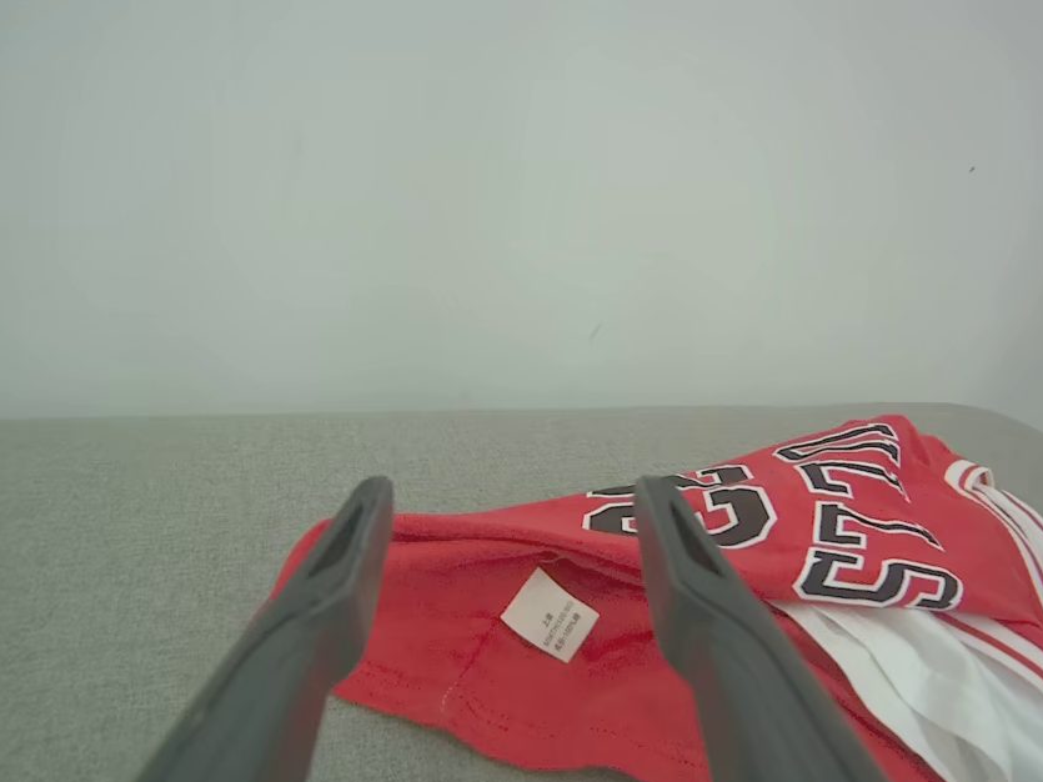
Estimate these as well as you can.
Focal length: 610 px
To fit around the small white label, the fingers should spread 1.1 in.
From the viewpoint of this photo, the garment seen at 904,522 is 9.9 in away.
